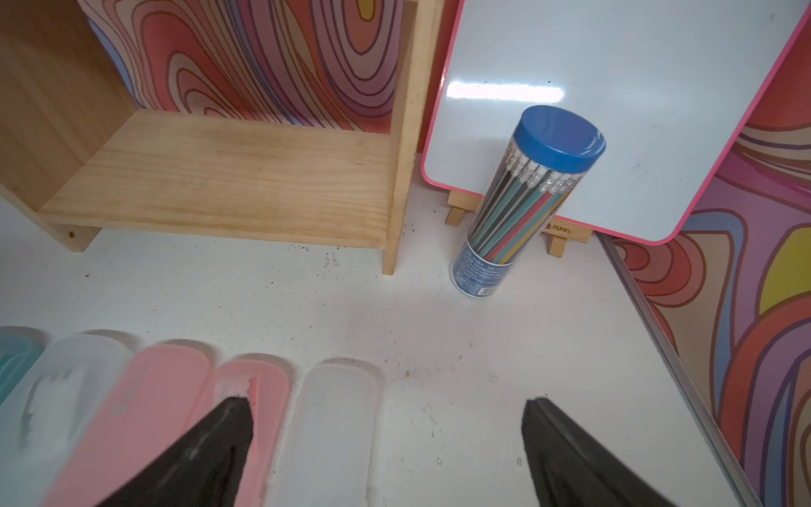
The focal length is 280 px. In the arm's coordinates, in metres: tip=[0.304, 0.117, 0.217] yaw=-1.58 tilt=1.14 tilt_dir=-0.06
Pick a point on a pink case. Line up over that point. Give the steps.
Pink case: at (139, 423)
Where the gripper would land: (368, 467)
Offset right in the image ≈ -0.203 m
Offset up in the image ≈ 0.026 m
Image right, in the arm's axes = (cos(yaw), sin(yaw)) = (cos(-1.58), sin(-1.58)) = (-0.009, -1.000)
Image up, in the arm's axes = (-sin(yaw), cos(yaw)) = (1.000, -0.009)
Move = offset right × image right + offset up × image up = -0.203 × (-0.009, -1.000) + 0.026 × (1.000, -0.009) = (0.028, 0.203) m
New position = tip + move = (0.304, 0.117) + (0.028, 0.203) = (0.332, 0.320) m
Length of the move = √(0.028² + 0.203²) = 0.205 m
Lined up to begin with (within 0.02 m)? 0.205 ≥ 0.02, so no
